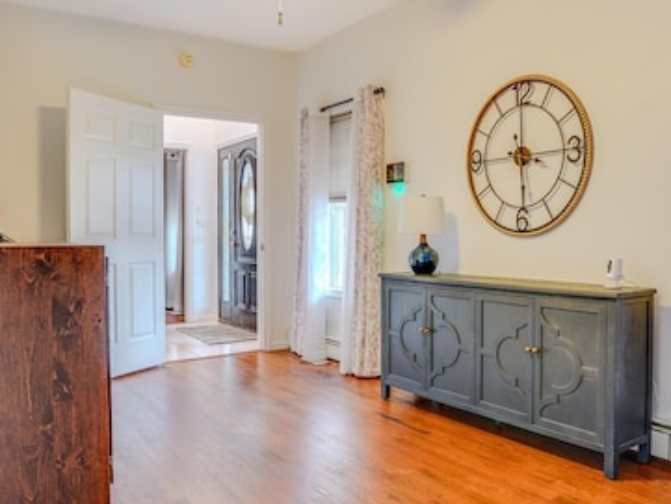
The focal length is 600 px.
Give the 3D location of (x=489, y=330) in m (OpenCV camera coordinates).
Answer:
(0.86, 0.43, 3.25)

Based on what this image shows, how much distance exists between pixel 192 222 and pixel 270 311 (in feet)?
8.56

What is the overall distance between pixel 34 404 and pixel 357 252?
9.16ft

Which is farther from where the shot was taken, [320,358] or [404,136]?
[320,358]

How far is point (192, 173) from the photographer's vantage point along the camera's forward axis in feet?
26.2

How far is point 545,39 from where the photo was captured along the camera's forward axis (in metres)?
3.35

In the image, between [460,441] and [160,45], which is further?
[160,45]

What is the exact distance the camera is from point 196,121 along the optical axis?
793 cm

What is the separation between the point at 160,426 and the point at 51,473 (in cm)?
132

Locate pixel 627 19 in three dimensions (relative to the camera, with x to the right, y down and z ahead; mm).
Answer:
(1497, -1192, 2909)

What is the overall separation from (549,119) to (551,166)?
10.6 inches

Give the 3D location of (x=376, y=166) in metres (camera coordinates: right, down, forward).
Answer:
(0.33, -0.67, 4.64)

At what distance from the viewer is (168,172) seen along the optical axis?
8332 mm

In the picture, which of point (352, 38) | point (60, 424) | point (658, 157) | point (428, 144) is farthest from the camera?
point (352, 38)

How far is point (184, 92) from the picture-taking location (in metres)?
5.38

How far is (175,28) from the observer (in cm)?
522

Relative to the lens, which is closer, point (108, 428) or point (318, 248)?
point (108, 428)

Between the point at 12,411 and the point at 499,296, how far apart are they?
2243 mm

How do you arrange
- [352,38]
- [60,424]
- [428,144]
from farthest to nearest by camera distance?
[352,38]
[428,144]
[60,424]

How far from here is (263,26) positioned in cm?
508

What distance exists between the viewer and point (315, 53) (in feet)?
18.2

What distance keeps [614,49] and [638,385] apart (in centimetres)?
172

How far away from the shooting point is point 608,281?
9.77ft
